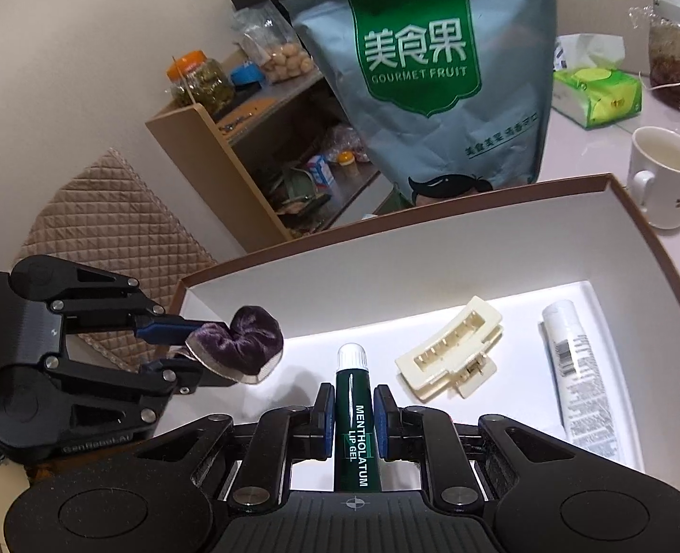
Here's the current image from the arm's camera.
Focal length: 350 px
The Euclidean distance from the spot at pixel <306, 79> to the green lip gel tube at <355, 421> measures 838 millimetres.
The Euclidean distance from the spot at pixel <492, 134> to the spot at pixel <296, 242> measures 156 millimetres.
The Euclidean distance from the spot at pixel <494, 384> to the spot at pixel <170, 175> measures 1026 millimetres.
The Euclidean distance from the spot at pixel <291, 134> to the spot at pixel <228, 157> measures 574 millimetres.
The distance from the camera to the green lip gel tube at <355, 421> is 123 millimetres.
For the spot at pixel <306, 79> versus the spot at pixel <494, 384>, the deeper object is the spot at pixel <306, 79>.
